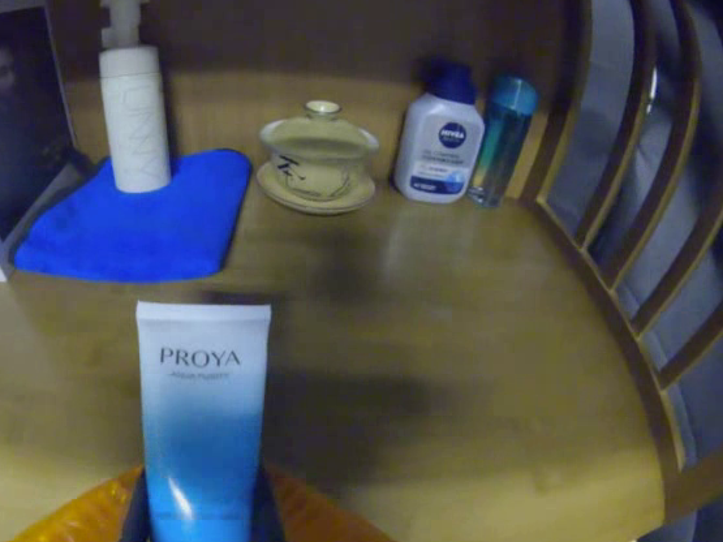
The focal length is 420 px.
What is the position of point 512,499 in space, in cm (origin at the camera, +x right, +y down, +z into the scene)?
(8.2, 11.2, 15.7)

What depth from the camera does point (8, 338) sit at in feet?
0.521

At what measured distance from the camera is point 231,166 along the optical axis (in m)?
0.301

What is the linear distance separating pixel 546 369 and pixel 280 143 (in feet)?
0.753

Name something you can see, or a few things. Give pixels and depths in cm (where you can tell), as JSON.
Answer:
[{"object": "dark blue cap", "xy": [450, 82], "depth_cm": 28.4}, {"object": "saucer", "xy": [336, 206], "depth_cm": 28.7}, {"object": "folded blue cloth", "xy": [137, 228], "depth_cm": 22.3}, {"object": "wooden countertop", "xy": [435, 379], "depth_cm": 20.3}, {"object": "white pump bottle", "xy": [133, 99], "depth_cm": 24.0}, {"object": "thin see-through teal bottle", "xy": [502, 138]}]

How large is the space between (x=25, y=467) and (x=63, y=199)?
204 millimetres

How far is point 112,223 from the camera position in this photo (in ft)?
0.719

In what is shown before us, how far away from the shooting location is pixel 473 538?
0.139 metres

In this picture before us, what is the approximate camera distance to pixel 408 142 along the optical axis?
32.1 centimetres

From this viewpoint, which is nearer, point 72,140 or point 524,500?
point 524,500

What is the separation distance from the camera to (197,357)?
10.4 centimetres

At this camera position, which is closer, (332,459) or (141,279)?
(332,459)

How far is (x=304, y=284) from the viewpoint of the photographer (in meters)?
0.238

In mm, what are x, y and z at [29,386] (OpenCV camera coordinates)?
(-150, 62, 142)

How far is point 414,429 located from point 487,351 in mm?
73

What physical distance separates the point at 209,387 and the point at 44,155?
0.272 m

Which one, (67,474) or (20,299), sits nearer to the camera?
(67,474)

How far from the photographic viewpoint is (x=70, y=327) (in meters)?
0.176
